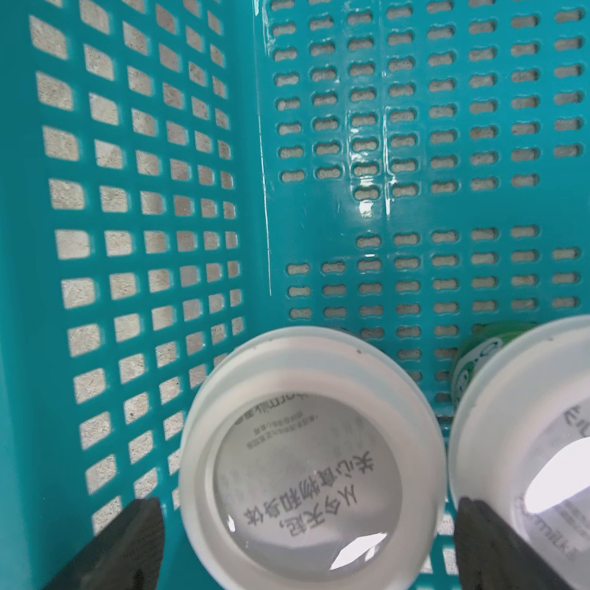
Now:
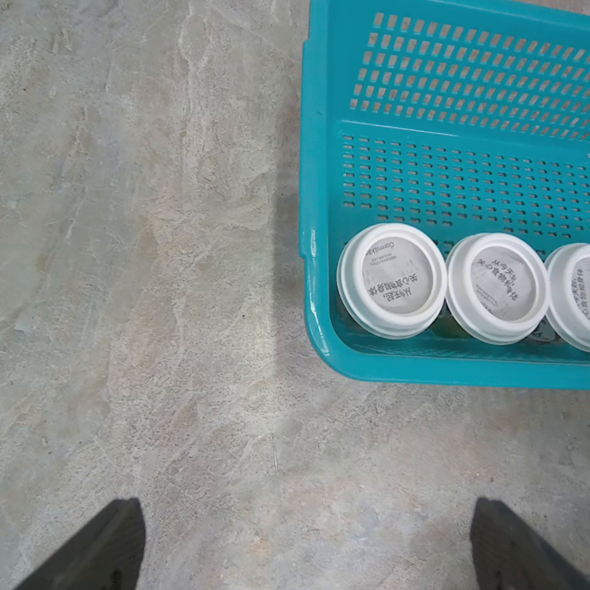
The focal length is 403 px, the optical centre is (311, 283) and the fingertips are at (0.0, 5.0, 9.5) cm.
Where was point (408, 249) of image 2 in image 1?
[340, 408]
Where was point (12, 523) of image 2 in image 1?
out of view
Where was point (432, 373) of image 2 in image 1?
out of view
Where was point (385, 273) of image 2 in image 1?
[289, 458]
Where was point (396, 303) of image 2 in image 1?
[313, 539]
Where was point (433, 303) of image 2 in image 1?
[397, 565]
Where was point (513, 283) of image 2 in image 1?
out of view
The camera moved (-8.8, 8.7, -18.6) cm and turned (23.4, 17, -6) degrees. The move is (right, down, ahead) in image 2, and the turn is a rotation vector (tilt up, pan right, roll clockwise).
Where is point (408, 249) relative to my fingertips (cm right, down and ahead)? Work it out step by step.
Match in image 1: (340, 408)
Lens distortion: small
With the camera's turn undone = (340, 408) rotated by (-23.4, -17, 6) degrees = (180, 634)
Shift in y = 634 − 249 = 385 px
Pixels from centre = 634 − 283 = 351 px
Depth = (focal length × move down − pixels from centre × move ahead) ÷ shift = (403 × 8.7 − 351 × (-18.6)) ÷ 385 = (3506.1 − (-6528.6)) ÷ 385 = 10034.7 ÷ 385 = 26.1 cm
Right of the camera = (x − centre x) × depth ÷ focal length = (408 − 311) × 26.1 ÷ 403 = 6.3 cm
Down from the camera = (y − centre y) × depth ÷ focal length = (249 − 283) × 26.1 ÷ 403 = -2.2 cm
From the fingertips = (right, down, depth) − fingertips = (6.3, -2.2, 26.1) − (0.0, 5.0, 9.5) = (6.3, -7.2, 16.6) cm
Between the fingers? no
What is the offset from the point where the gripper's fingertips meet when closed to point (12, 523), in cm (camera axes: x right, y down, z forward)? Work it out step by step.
Match in image 1: out of view, so can't triangulate
Estimated depth ≈ 24.9 cm
Right of the camera ≈ -18.5 cm
Down from the camera ≈ 13.8 cm
From the fingertips = (right, down, depth) − fingertips = (-18.5, 13.8, 24.9) − (0.0, 5.0, 9.5) = (-18.5, 8.8, 15.4) cm
Between the fingers? no
